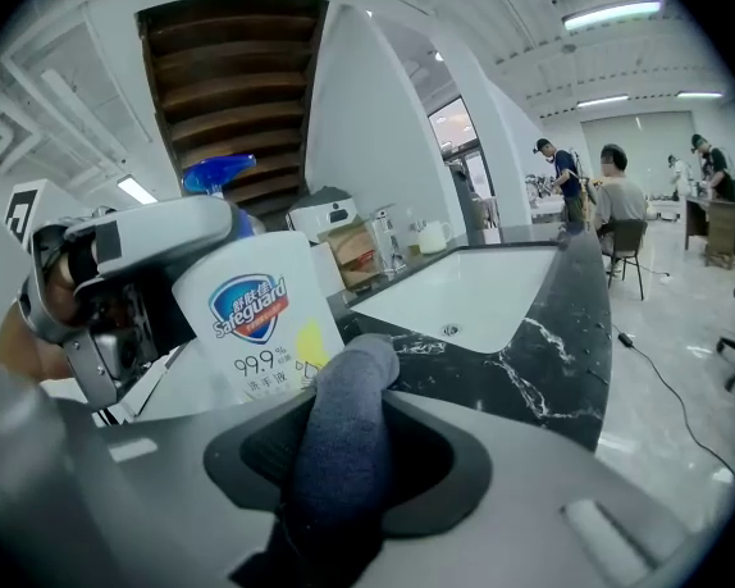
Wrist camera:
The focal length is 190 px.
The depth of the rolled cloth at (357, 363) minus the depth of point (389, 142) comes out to -98 cm.
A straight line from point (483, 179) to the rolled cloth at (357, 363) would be 781 cm long.
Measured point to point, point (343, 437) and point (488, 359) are 14 cm apart.
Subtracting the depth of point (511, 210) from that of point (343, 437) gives -132 cm.
